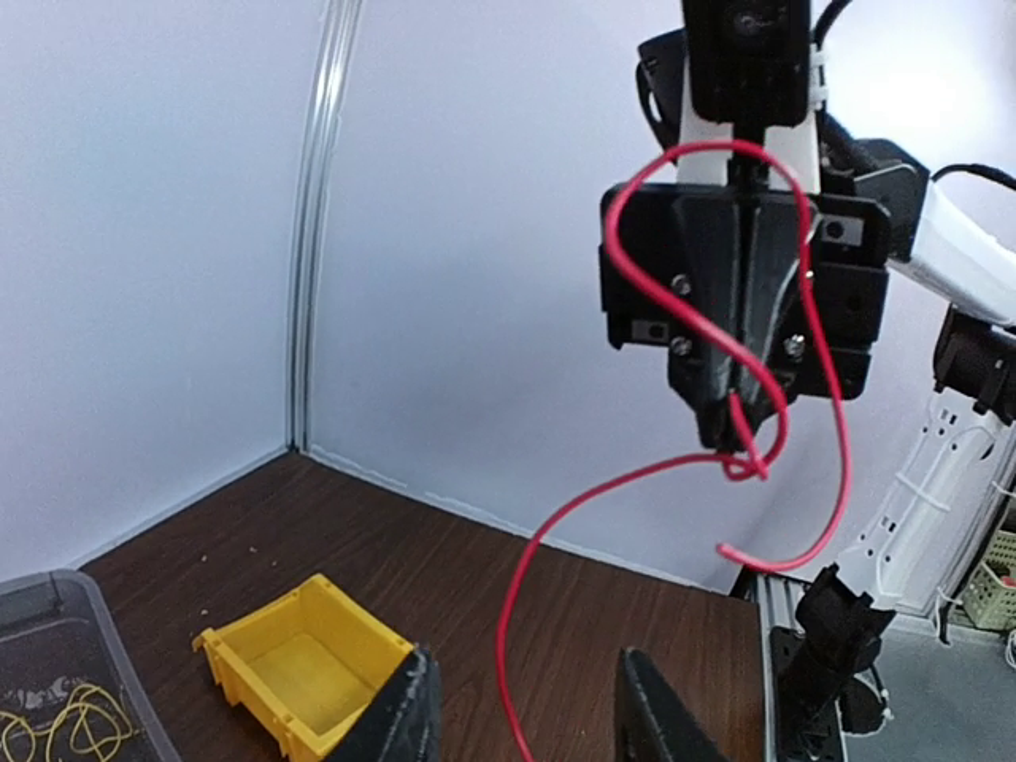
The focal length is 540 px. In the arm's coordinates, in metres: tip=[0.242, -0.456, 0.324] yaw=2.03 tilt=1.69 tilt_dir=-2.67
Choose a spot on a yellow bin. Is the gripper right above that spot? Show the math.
Yellow bin: at (305, 659)
Spot straight below the gripper: below the image
Offset right in the image ≈ -0.158 m
Offset up in the image ≈ 0.251 m
Image right, in the arm's axes = (cos(yaw), sin(yaw)) = (cos(2.03), sin(2.03)) = (-0.443, 0.896)
Image up, in the arm's axes = (-sin(yaw), cos(yaw)) = (-0.896, -0.443)
Move = offset right × image right + offset up × image up = -0.158 × (-0.443, 0.896) + 0.251 × (-0.896, -0.443) = (-0.155, -0.253) m
Target = tip + move = (0.242, -0.456) + (-0.155, -0.253) = (0.087, -0.709) m
Length of the move = √((-0.155)² + (-0.253)²) = 0.297 m
Lined up (within 0.02 m)? 0.297 ≥ 0.02, so no
